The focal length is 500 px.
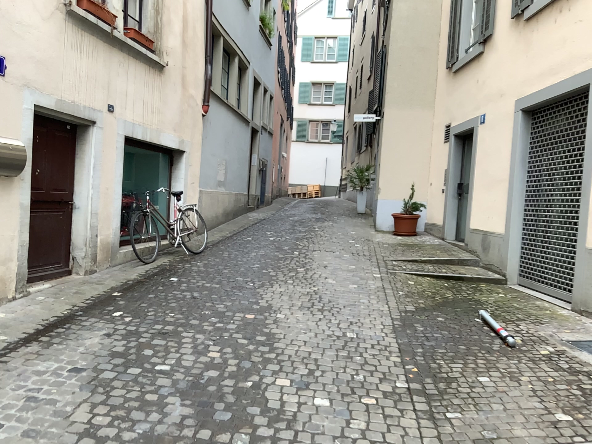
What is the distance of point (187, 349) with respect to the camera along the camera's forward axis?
3.67 meters

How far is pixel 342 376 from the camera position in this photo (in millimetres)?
3395

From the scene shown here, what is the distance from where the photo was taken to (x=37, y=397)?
9.29 feet

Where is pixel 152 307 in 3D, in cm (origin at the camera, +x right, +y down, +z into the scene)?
(-128, 79, 457)

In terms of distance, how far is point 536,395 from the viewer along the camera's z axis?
3152 millimetres

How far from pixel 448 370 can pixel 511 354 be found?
65 cm

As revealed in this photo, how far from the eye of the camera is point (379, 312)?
4879 mm

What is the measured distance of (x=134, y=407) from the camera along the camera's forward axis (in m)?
2.81

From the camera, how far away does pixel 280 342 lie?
3949 mm

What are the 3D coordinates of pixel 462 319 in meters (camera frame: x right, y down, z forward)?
(1.64, 0.93, 4.75)

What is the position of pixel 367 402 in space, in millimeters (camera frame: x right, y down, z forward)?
(472, 1112, 3057)

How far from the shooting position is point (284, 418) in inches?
110

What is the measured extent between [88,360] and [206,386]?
2.87 ft

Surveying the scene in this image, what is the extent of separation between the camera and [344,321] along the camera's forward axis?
4551 millimetres
